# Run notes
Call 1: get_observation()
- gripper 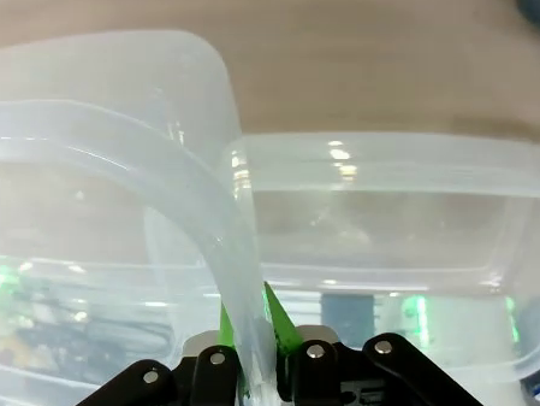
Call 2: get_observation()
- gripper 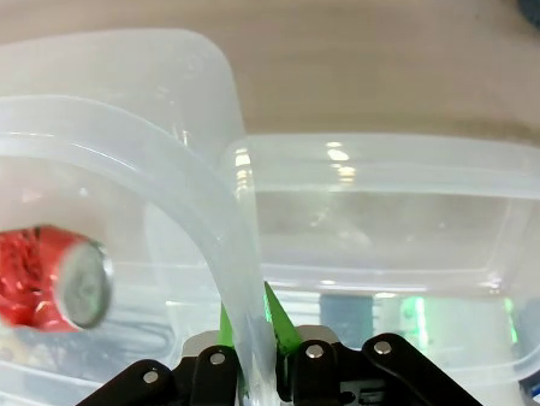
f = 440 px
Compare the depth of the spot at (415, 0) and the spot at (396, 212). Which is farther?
The spot at (396, 212)
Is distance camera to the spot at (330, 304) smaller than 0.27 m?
No
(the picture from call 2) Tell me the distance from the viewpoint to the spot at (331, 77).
Around 0.300 m
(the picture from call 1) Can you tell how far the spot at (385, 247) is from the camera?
Around 0.385 m
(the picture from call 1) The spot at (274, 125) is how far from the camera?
Around 0.327 m
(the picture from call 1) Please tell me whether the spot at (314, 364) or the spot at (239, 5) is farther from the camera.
The spot at (239, 5)
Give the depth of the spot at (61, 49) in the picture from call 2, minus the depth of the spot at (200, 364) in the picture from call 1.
0.188 m
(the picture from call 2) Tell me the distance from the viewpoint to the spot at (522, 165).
Around 0.264 m
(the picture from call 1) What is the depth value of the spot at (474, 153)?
Around 0.284 m
